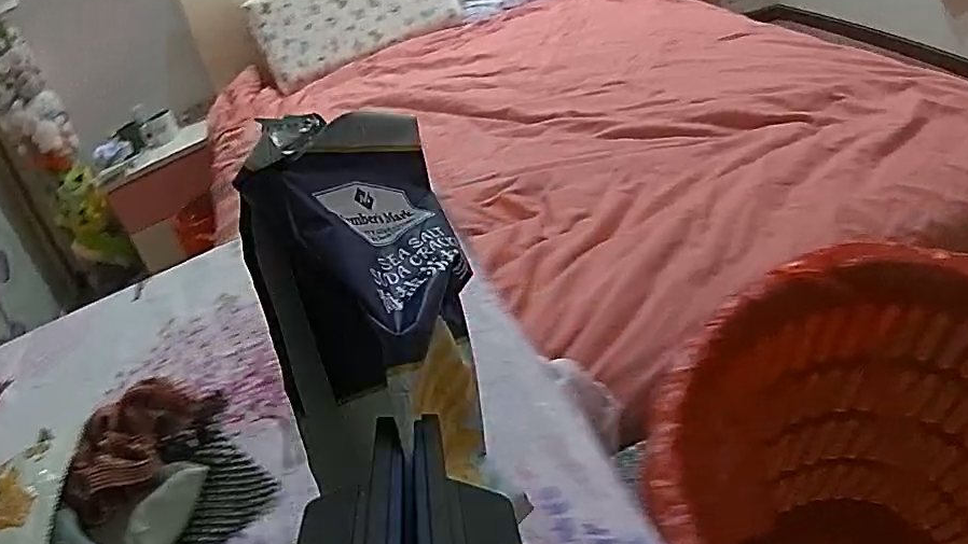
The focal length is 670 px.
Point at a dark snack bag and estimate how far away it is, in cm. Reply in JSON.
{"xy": [354, 254], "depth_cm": 13.5}
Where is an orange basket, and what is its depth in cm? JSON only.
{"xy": [893, 458], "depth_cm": 37.0}
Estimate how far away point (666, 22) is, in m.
1.575
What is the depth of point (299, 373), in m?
0.137
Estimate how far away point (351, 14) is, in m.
2.027
